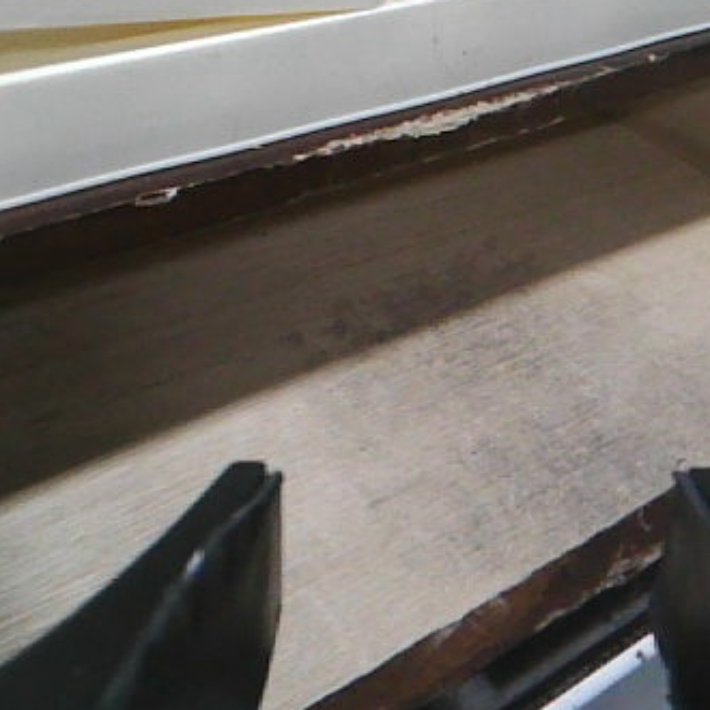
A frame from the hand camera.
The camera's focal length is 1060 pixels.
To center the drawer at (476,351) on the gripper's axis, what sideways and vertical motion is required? You'd move 0.2 cm to the right and 7.9 cm down.
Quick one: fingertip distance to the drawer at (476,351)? About 21.8 cm straight-line.
